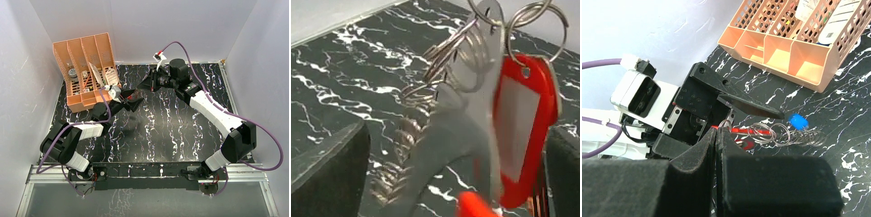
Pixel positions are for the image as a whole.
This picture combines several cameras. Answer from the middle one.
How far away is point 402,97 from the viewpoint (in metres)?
0.535

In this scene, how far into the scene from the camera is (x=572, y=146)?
0.117 meters

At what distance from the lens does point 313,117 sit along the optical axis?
499 mm

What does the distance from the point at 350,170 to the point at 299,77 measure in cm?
47.3

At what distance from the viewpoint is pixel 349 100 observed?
20.95 inches

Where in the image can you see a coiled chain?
(408,146)

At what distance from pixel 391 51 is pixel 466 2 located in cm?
26.2

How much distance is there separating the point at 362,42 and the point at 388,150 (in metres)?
0.254

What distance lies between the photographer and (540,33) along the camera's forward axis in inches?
29.33

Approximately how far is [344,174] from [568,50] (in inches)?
25.79

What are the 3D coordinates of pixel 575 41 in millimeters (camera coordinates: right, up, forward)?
(263, 126, 731)

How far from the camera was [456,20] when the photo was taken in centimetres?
75.7

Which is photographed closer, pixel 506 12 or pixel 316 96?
pixel 316 96

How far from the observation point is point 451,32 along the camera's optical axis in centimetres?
71.5

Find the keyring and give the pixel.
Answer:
(527, 126)

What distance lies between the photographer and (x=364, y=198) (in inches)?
16.07

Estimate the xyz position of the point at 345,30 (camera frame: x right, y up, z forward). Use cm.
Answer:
(-15.2, 13.3, 68.3)
